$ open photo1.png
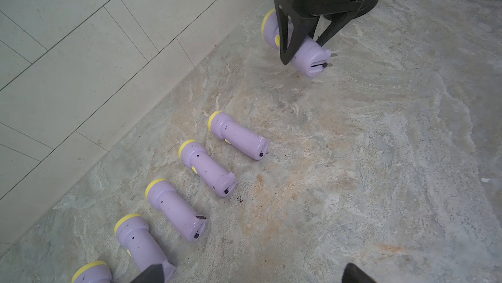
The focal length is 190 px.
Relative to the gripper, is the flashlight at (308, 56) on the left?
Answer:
no
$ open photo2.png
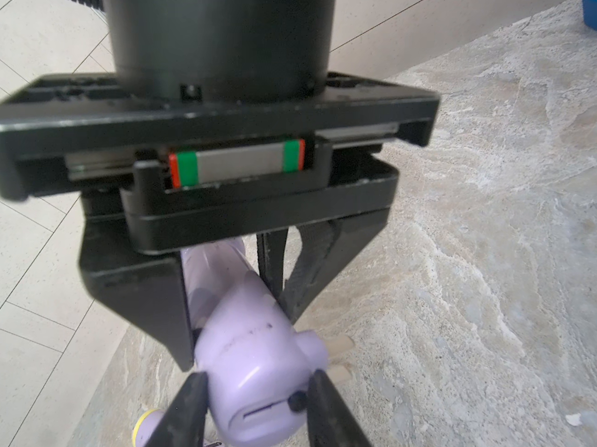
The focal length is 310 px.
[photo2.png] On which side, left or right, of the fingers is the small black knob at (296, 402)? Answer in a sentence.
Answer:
Compared with the jaws, the small black knob at (296, 402) is off to the right.
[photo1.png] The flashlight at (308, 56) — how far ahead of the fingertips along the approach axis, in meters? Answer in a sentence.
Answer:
The remaining forward travel before the fingers are even with the flashlight at (308, 56) is 0.226 m.
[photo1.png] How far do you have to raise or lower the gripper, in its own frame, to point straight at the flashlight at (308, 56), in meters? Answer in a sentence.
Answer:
Looking through the wrist camera, the vertical separation between the gripper's forward line and the flashlight at (308, 56) is 0.094 m up.
